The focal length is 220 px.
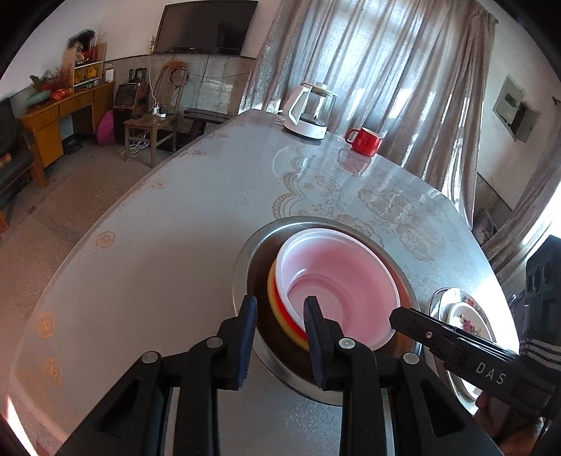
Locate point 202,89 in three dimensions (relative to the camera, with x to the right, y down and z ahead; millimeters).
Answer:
(-724, -1467, 1544)

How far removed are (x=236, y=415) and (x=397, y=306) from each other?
15.7 centimetres

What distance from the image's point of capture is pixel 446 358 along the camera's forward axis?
8.2 centimetres

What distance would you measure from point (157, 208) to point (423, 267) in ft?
1.38

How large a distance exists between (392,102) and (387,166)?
1.22 m

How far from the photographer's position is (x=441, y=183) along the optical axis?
140.3 centimetres

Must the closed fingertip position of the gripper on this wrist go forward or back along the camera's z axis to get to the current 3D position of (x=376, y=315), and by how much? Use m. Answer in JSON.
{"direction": "forward", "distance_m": 0.041}

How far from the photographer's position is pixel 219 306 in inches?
7.09

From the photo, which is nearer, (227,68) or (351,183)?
(351,183)

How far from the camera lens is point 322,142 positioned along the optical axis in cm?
60.4

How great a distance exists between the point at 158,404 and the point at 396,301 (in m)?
0.18

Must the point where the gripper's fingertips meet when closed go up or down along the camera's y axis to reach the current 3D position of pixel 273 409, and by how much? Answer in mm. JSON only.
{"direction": "down", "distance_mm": 92}

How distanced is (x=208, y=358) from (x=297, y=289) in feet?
0.47

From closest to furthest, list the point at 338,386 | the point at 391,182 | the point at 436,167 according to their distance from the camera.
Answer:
the point at 338,386
the point at 391,182
the point at 436,167

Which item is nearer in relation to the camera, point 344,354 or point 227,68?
point 344,354

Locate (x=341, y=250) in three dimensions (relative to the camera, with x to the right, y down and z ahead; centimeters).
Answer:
(5.9, 0.5, 19.8)

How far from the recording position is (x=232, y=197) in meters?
0.29

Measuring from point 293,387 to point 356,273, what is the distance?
129 millimetres

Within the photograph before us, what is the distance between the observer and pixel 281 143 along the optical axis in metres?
0.49

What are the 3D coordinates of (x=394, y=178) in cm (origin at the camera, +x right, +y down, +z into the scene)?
(37.3, -21.5, 60.4)

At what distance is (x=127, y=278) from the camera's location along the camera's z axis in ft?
0.54

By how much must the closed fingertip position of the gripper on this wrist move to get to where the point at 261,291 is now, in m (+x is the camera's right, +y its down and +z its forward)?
(-0.013, -0.001, 0.022)

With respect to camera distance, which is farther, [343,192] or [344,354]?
[343,192]

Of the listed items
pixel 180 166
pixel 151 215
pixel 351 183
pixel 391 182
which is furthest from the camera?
pixel 391 182

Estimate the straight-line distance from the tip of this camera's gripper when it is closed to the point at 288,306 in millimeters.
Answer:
7

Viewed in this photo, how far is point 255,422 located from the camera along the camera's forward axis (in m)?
0.12

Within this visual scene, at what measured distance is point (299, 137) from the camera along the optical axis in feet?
1.87
